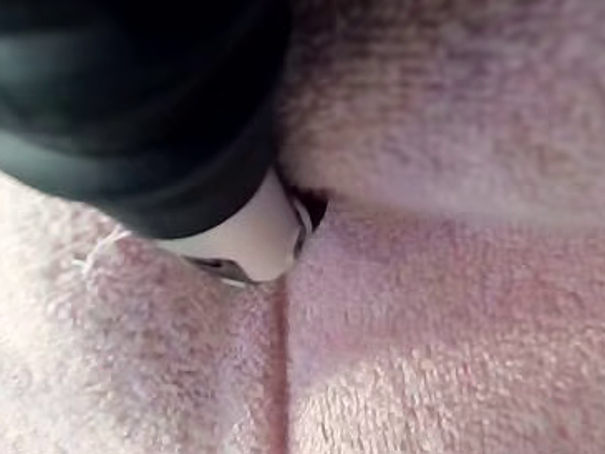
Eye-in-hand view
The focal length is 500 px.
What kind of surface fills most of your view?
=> It is a soft, fuzzy fabric in a pale pinkish colour.
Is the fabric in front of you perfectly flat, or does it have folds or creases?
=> It has folds and creases.
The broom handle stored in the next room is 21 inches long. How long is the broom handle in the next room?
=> 21 inches
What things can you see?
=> I can see a pink fuzzy cloth and a rounded black object with a pale tip.
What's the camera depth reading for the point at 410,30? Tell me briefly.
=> The z-distance from the camera to the point at 410,30 is 9.1 centimeters.
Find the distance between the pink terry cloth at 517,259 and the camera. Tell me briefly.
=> The pink terry cloth at 517,259 sits 10.2 centimeters from the camera.
